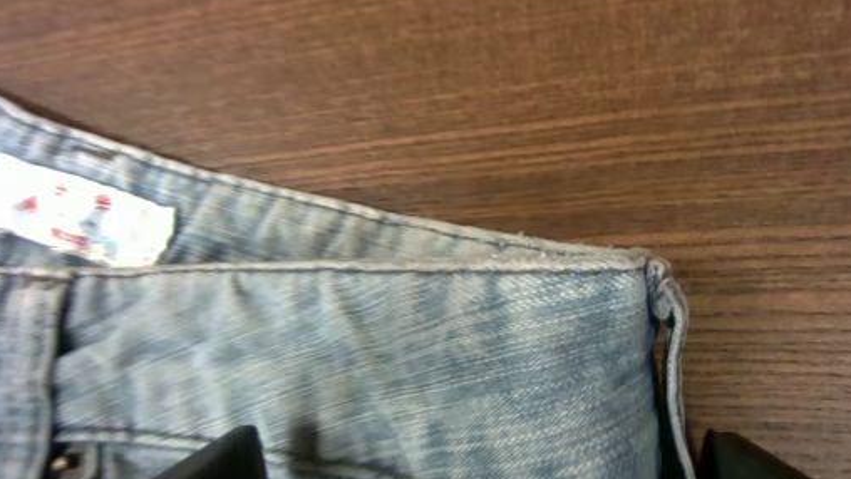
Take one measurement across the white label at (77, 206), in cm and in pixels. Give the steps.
Physical size ≈ 1.8 cm
Edges: (63, 252), (87, 179)
Size in the image = sqrt((87 - 63)^2 + (252 - 179)^2) = 77 px
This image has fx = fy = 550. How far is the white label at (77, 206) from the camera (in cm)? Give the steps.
Distance = focal length * physical size / size in the image = 550 * 1.8 / 77 = 12.9 cm
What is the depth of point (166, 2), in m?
0.14
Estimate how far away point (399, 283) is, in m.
0.10
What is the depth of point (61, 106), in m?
0.14
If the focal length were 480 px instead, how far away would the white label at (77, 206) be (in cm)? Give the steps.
Distance = focal length * physical size / size in the image = 480 * 1.8 / 77 = 11.2 cm
